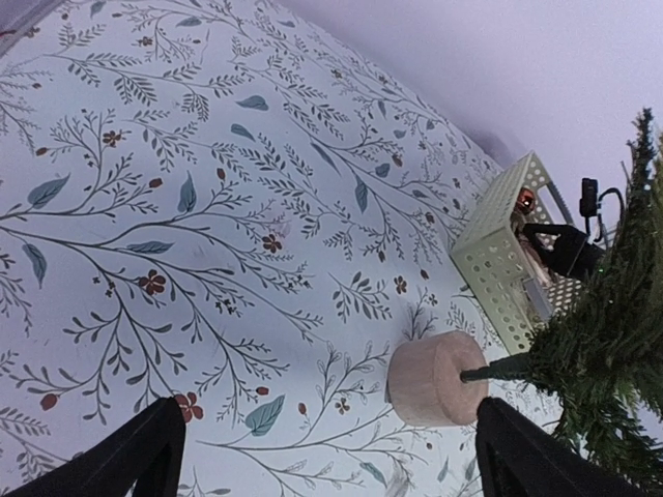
Would you say the tree is less than 63 millimetres from the gripper's fingertips? Yes or no?
=> No.
Left/right offset of the basket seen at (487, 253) with respect to the end effector? A rough figure will do. Say it as you would aloud.
=> Right one hundred sixty-six millimetres.
